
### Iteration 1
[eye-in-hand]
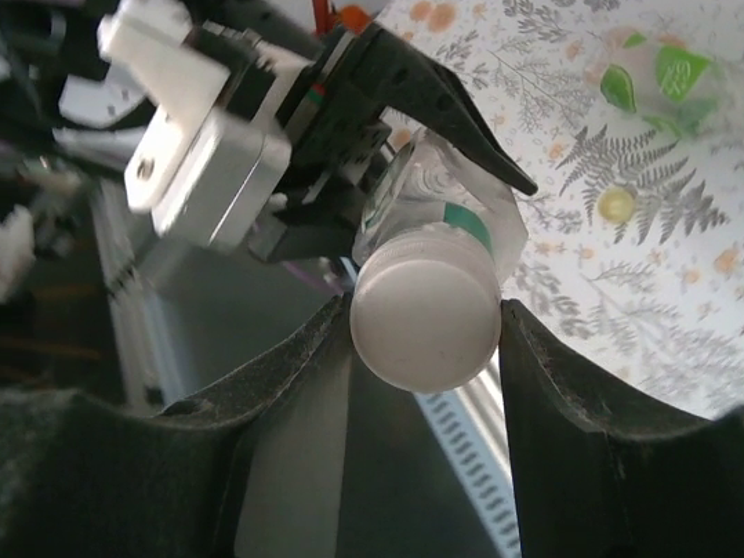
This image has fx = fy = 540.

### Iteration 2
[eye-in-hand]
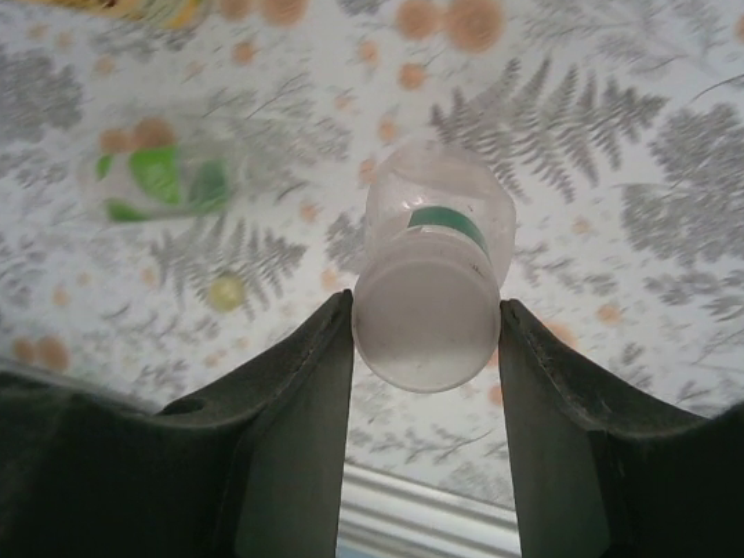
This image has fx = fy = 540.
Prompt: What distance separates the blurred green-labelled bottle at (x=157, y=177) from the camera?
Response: 39.8 cm

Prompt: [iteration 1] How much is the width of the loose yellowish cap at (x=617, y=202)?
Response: 3.1 cm

